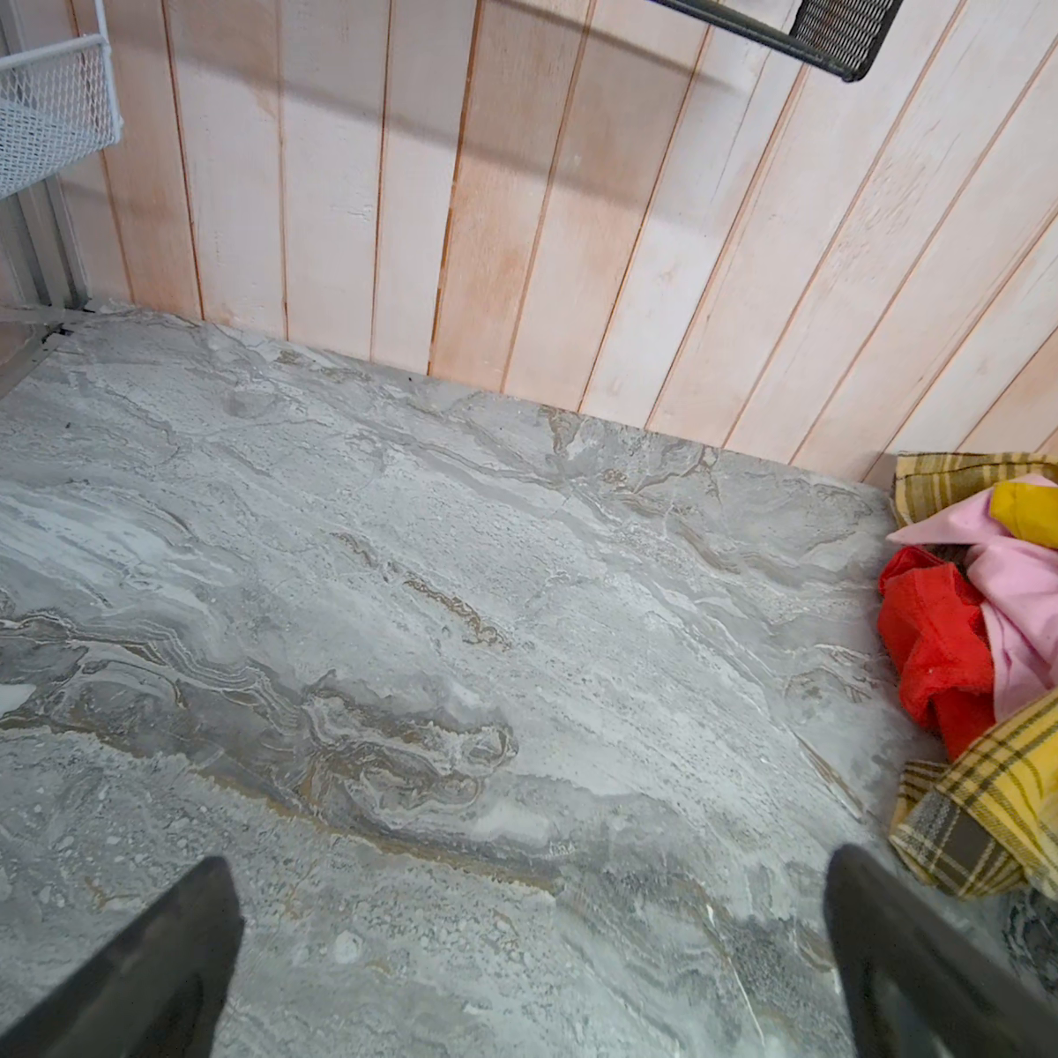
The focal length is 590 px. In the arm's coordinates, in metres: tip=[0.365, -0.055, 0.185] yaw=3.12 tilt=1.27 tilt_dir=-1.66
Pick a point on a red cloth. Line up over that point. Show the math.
Red cloth: pixel (931, 626)
Spot straight below the gripper: (414, 1056)
Error right in the image ≈ 0.286 m
Error up in the image ≈ 0.193 m
Image right, in the arm's axes = (cos(yaw), sin(yaw)) = (cos(3.12), sin(3.12)) = (-1.000, 0.022)
Image up, in the arm's axes = (-sin(yaw), cos(yaw)) = (-0.022, -1.000)
Move = error right × image right + error up × image up = 0.286 × (-1.000, 0.022) + 0.193 × (-0.022, -1.000) = (-0.290, -0.187) m
Goal = tip + move = (0.365, -0.055) + (-0.290, -0.187) = (0.075, -0.242) m
Length of the move = √((-0.290)² + (-0.187)²) = 0.345 m
Lined up before the move (within 0.02 m)? 0.345 ≥ 0.02, so no
